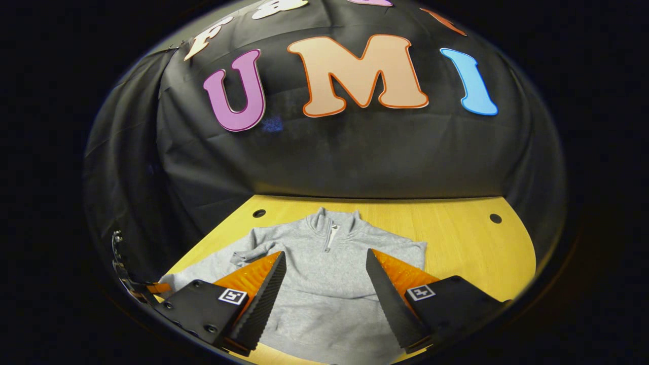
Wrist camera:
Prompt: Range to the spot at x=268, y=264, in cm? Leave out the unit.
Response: 11.6

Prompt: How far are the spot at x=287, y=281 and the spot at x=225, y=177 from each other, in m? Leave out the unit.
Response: 0.551

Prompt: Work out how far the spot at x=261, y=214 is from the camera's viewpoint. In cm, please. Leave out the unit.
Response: 60.3

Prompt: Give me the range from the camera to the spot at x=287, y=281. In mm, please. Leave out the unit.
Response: 289

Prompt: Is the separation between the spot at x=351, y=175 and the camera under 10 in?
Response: No

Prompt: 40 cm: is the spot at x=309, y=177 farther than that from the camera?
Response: Yes

